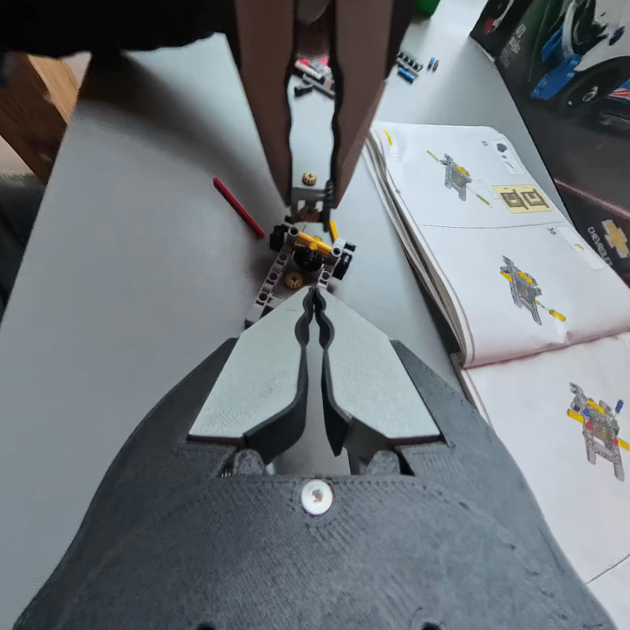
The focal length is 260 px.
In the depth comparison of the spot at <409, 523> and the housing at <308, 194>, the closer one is the spot at <409, 523>.
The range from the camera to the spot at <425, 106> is 0.318 m.
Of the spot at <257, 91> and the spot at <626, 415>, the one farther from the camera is the spot at <626, 415>.
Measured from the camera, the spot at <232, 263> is 0.188 m away.
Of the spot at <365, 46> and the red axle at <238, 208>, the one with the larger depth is the red axle at <238, 208>.
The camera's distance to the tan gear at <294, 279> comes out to 0.193 m.
